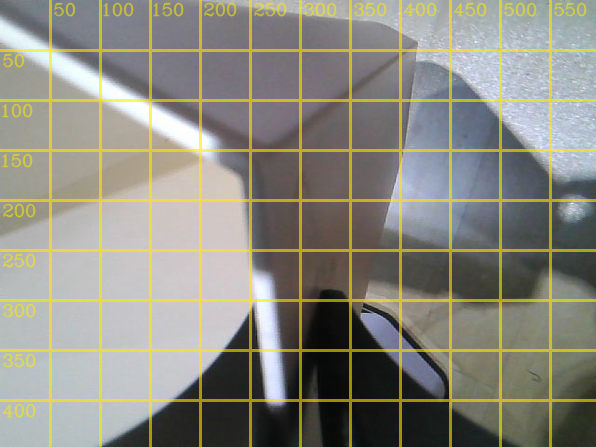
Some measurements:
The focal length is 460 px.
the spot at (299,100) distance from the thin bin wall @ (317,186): 17 millimeters.
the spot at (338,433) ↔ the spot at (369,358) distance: 14 millimeters.
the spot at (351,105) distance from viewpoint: 95 millimeters.
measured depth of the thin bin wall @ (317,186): 87 millimeters.
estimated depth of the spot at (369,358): 84 millimeters.
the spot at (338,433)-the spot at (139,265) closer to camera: The spot at (338,433).
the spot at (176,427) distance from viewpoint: 63 millimeters.
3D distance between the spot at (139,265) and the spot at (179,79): 324 millimeters.
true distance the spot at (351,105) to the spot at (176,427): 66 millimeters.
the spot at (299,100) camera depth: 79 millimeters.
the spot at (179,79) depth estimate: 67 millimeters.
